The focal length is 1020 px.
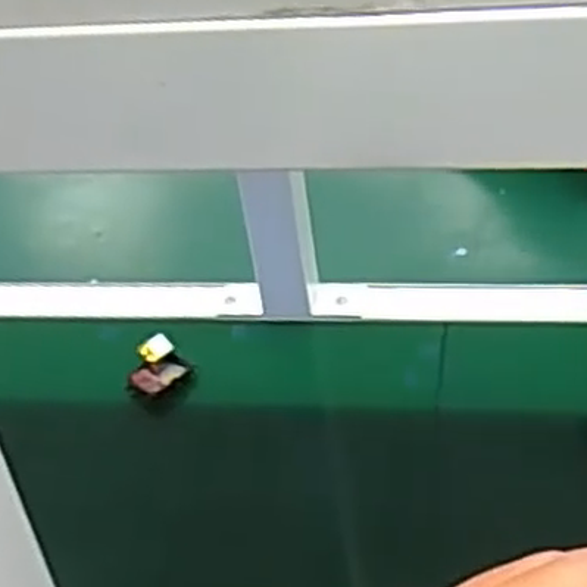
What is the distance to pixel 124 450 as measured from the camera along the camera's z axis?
749 mm

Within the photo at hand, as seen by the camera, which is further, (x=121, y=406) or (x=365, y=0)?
(x=121, y=406)

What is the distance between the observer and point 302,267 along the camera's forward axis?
0.781 meters

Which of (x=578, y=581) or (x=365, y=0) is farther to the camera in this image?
(x=578, y=581)

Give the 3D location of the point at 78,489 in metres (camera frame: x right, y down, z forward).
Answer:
(-0.150, 0.136, 0.729)

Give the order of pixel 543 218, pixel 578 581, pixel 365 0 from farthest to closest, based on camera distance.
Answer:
pixel 543 218
pixel 578 581
pixel 365 0

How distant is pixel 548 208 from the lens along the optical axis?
0.892 m

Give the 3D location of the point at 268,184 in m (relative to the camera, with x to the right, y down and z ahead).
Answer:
(-0.018, -0.080, 0.743)

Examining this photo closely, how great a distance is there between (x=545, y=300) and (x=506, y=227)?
10.7 centimetres

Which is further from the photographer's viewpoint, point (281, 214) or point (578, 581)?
point (281, 214)

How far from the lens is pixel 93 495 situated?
0.735 meters

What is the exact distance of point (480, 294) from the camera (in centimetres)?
83.7

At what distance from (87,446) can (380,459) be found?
471 mm

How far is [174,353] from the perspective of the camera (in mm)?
774

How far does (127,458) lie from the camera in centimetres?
74.9

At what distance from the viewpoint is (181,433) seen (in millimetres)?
771

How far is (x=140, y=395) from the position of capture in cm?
76.2

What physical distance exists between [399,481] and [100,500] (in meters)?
0.470

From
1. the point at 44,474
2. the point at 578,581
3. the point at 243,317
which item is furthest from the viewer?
the point at 243,317

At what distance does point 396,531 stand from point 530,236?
399 mm

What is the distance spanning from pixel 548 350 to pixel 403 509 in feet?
0.773

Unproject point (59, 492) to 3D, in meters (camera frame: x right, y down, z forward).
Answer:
(-0.161, 0.137, 0.721)

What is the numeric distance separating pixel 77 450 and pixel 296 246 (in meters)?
0.215
